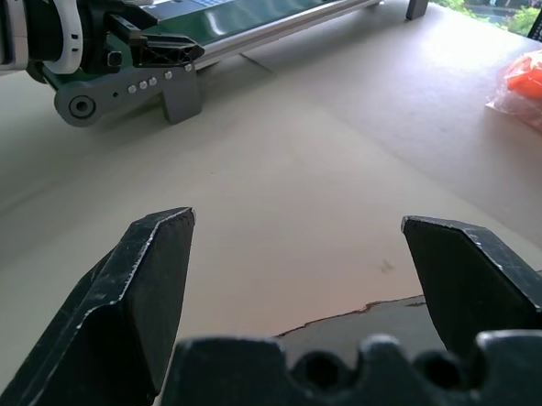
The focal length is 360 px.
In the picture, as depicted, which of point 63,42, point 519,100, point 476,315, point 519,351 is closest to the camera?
point 519,351

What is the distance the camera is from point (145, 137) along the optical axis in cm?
36.6

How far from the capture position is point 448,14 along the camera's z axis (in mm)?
579

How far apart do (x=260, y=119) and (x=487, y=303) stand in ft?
1.12

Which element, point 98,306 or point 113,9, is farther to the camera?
point 113,9

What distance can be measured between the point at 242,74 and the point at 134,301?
423 millimetres

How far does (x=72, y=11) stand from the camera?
0.24 m

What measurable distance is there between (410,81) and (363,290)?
0.30m

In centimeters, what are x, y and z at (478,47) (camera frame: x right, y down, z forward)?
(29.3, -22.0, 50.2)

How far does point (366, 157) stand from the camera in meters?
0.35

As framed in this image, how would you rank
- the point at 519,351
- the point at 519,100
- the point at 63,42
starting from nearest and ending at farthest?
1. the point at 519,351
2. the point at 63,42
3. the point at 519,100

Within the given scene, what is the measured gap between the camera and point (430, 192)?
12.37 inches

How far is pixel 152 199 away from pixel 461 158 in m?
0.29

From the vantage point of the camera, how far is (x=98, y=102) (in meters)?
0.30

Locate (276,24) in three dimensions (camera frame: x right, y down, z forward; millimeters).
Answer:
(7, -196, 395)

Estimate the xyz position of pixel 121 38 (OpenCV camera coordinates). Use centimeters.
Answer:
(-10.7, -11.9, 26.0)

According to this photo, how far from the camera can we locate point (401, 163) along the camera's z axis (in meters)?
0.34

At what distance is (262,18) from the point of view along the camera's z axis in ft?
1.32

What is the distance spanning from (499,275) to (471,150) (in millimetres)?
336

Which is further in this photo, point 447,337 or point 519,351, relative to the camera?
point 447,337

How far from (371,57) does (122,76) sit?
1.082ft

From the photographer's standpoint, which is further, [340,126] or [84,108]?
[340,126]

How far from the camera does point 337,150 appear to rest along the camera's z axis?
0.35m
